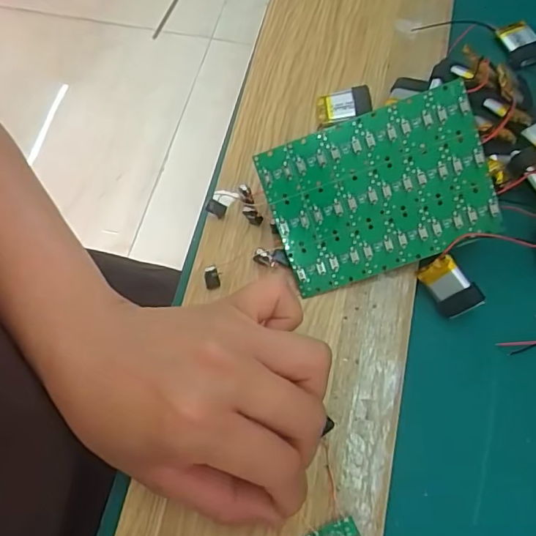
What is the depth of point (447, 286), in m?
0.255
